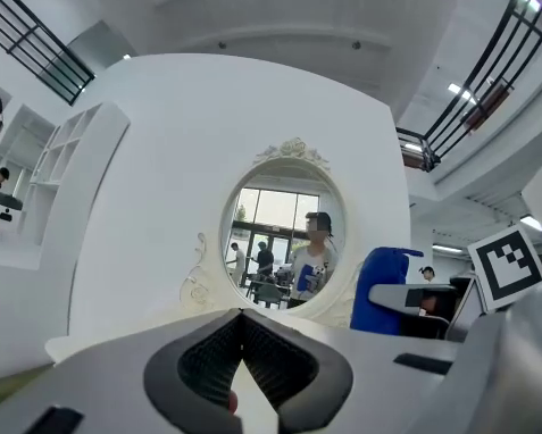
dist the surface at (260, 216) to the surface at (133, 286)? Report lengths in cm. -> 63.6 centimetres
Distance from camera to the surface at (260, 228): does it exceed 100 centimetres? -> No
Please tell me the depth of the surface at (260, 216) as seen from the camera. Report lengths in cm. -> 67.4 centimetres
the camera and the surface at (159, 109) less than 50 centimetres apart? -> No
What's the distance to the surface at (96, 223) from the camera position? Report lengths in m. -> 0.667 metres
